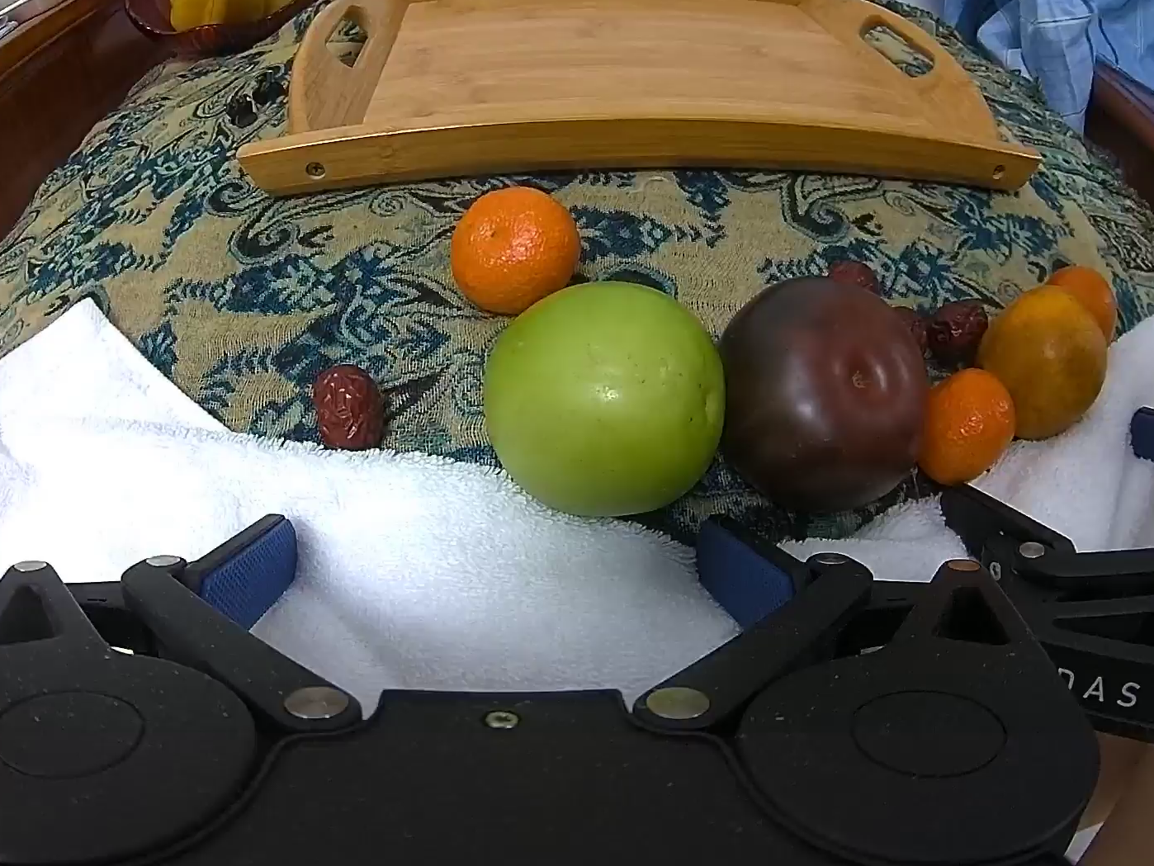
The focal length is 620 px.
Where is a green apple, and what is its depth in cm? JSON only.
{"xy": [603, 396], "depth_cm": 13.0}
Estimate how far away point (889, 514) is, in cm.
14.7
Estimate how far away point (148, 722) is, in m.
0.05
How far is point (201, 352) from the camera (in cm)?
19.8
